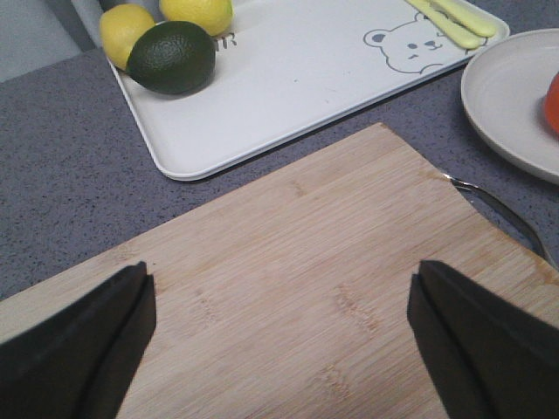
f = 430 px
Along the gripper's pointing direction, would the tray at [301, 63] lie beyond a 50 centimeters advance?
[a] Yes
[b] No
b
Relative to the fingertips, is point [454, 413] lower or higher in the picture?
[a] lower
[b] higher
a
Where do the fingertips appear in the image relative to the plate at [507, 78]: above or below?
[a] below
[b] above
a
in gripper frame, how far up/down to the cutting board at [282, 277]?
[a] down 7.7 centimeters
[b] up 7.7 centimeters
a
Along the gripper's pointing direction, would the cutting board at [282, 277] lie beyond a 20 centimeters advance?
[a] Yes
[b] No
b
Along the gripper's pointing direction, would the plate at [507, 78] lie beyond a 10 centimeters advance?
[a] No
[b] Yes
b
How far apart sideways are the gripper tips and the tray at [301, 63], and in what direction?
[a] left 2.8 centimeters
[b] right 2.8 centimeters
b
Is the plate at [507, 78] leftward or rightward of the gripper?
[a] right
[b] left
a
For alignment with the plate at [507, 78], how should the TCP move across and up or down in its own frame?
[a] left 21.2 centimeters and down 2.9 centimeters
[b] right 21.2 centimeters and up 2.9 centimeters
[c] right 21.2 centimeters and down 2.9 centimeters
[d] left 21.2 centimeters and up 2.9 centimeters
b
